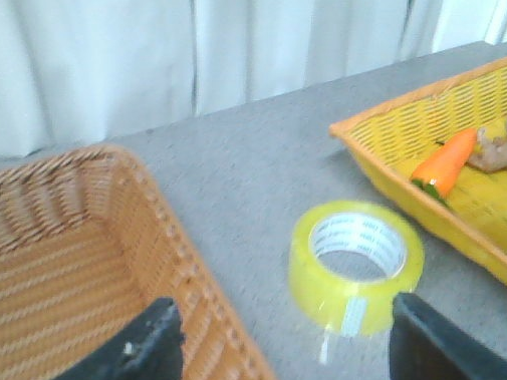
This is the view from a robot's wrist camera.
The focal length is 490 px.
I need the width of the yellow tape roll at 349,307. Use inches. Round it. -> 4 inches
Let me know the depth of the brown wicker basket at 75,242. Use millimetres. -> 430 millimetres
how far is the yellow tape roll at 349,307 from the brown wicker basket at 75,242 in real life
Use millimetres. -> 240 millimetres
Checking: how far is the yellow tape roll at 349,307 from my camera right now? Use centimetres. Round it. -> 38 centimetres
